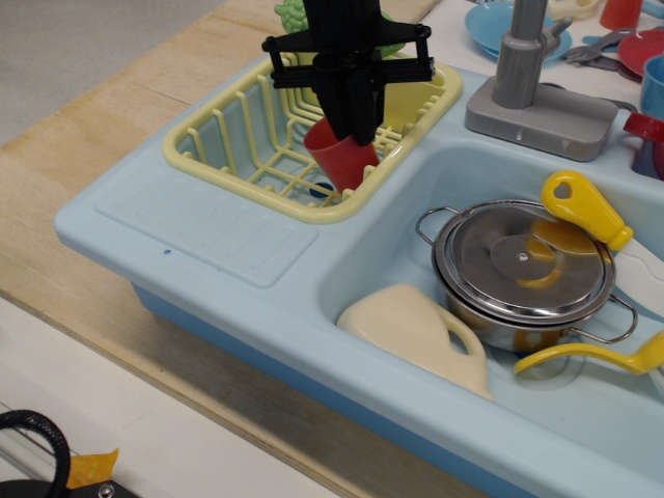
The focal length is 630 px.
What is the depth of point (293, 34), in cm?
38.2
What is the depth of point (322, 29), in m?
0.352
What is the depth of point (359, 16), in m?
0.347
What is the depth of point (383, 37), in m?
0.351
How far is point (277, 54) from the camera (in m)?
0.383
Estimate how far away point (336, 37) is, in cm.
35.3
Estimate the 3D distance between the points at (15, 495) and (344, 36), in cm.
27.5
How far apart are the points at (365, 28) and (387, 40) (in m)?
0.018
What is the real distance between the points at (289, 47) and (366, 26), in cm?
4.7
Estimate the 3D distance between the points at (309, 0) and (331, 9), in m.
0.013
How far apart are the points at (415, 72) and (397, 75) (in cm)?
1.1
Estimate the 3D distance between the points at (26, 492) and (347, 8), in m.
0.278
